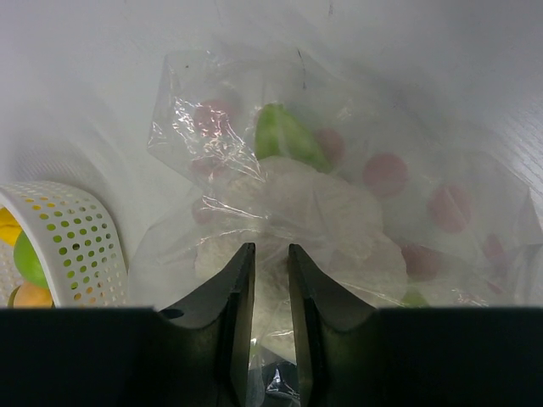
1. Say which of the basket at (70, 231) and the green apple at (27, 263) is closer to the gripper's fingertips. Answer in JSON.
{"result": "basket"}
